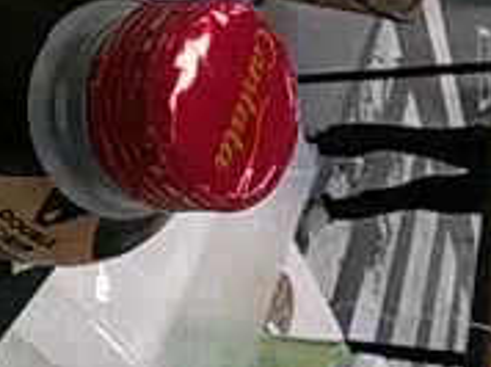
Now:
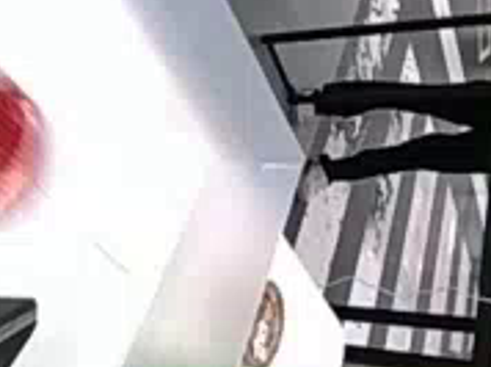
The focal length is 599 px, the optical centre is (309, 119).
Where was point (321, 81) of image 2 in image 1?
[324, 123]
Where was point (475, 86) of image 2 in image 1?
[474, 131]
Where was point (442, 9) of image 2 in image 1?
[443, 58]
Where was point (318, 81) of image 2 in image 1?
[322, 123]
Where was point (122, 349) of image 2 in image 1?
[167, 310]
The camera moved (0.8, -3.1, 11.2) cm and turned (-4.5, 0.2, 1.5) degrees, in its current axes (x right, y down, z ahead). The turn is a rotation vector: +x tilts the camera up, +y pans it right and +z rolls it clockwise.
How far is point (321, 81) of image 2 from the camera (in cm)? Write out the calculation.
In image 1: (324, 123)
Lens distortion: small
With the camera's turn undone = (324, 123) rotated by (4.5, -0.2, -1.5) degrees = (321, 76)
Disparity in y = 76 - 81 = -5 px, too small to triangulate
Estimated depth ≈ 290.3 cm
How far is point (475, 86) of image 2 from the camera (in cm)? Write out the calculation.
In image 1: (474, 131)
Lens distortion: small
With the camera's turn undone = (474, 131) rotated by (4.5, -0.2, -1.5) degrees = (472, 80)
Disparity in y = 80 - 86 = -6 px, too small to triangulate
Estimated depth ≈ 218.0 cm
